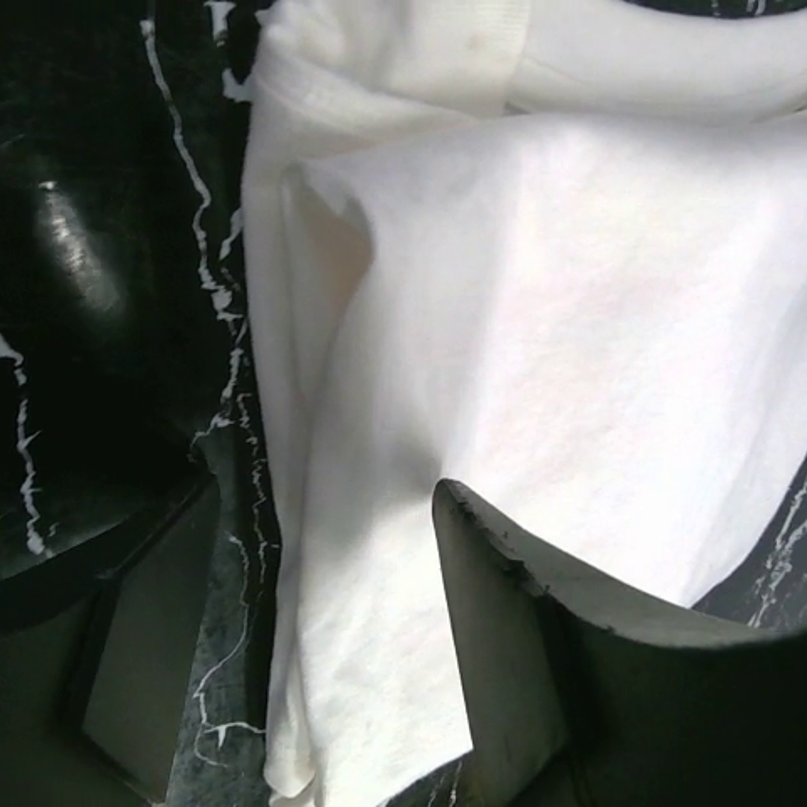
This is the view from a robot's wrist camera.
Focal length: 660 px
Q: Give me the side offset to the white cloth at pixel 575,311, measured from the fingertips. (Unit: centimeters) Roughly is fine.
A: 6cm to the right
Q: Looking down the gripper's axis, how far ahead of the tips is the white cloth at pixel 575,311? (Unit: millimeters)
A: approximately 37mm
